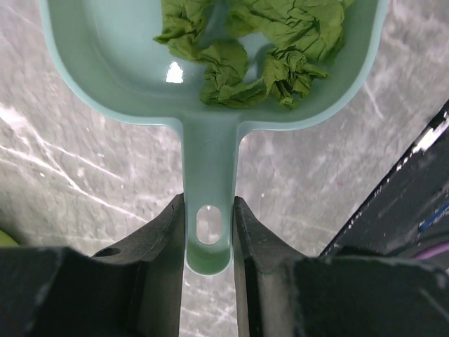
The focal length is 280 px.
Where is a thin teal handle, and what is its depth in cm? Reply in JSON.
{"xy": [211, 142], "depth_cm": 12.6}
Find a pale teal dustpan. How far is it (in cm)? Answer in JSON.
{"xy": [108, 59], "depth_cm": 14.0}
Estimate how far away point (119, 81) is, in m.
0.143
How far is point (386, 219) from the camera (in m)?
0.231
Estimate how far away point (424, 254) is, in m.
0.254
